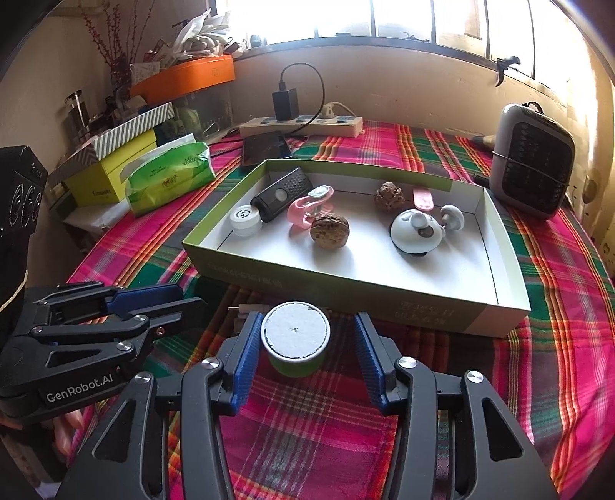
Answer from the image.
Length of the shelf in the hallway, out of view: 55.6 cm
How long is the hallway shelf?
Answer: 55.6 cm
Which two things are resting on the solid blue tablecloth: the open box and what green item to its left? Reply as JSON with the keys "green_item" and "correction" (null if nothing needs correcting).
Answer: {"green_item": "a soft green and white plastic packet", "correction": "The tablecloth isn't solid blue; it's a multicoloured plaid with a lot of pink."}
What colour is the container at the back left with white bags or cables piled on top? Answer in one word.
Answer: Orange
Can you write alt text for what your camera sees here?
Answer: A robot gripper reaches toward a round white-topped object in front of an open box of small items on a plaid tablecloth.
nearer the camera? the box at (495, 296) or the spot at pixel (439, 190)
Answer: The closer one is the box at (495, 296).
